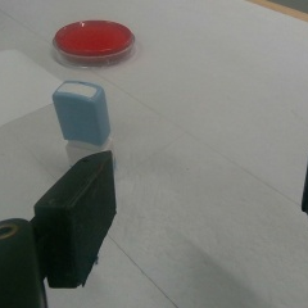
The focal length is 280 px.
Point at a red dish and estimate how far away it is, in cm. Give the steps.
Pixel: (93, 38)
Opposite edges: (54, 45), (133, 39)
Apparent size = √((133 - 54)² + (45 - 39)²) = 79 px
Physical size ≈ 7.6 cm
Distance from the camera = focal length × physical size / apparent size = 280 × 7.6 / 79 = 26.9 cm
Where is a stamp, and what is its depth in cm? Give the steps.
Pixel: (83, 116)
Opposite edges: (60, 125), (107, 113)
Apparent size = √((107 - 60)² + (125 - 113)²) = 49 px
Physical size ≈ 2.5 cm
Distance from the camera = focal length × physical size / apparent size = 280 × 2.5 / 49 = 14.3 cm
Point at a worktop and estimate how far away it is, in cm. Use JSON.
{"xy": [272, 90], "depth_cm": 25.9}
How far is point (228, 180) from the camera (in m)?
0.181
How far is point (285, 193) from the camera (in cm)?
17.7
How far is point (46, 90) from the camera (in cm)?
23.5
